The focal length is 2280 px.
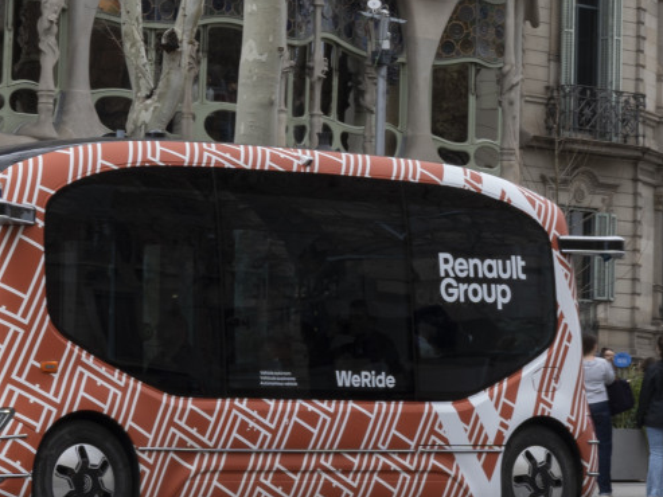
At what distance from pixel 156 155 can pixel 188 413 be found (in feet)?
6.26

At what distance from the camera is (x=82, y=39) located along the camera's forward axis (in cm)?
3359

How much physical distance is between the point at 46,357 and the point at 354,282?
9.53ft

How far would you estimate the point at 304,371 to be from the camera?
17.3 metres

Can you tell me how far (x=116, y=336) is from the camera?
1625 centimetres

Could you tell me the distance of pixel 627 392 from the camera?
27.1 meters

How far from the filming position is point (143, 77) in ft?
75.9

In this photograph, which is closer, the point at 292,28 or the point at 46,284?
the point at 46,284

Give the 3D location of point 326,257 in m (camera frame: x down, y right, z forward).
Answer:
(0.07, -0.04, 17.57)

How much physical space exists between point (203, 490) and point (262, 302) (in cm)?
151

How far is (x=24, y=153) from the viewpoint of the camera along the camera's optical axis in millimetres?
16182

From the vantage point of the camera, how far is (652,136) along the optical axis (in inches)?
1825

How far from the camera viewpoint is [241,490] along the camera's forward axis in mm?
16813

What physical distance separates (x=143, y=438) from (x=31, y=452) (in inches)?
36.5

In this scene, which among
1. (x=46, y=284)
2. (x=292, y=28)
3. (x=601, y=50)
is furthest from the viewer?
(x=601, y=50)

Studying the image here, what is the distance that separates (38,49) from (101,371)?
1789cm

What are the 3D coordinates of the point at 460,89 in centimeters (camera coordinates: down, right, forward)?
(-281, 227, 4038)

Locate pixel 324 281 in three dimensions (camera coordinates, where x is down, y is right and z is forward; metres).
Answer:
(0.25, -0.05, 17.50)

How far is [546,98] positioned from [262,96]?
21120mm

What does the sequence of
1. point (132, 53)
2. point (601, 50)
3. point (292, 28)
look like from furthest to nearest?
1. point (601, 50)
2. point (292, 28)
3. point (132, 53)

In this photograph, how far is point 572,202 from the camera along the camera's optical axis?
44.0 metres

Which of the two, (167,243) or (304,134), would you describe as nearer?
(167,243)
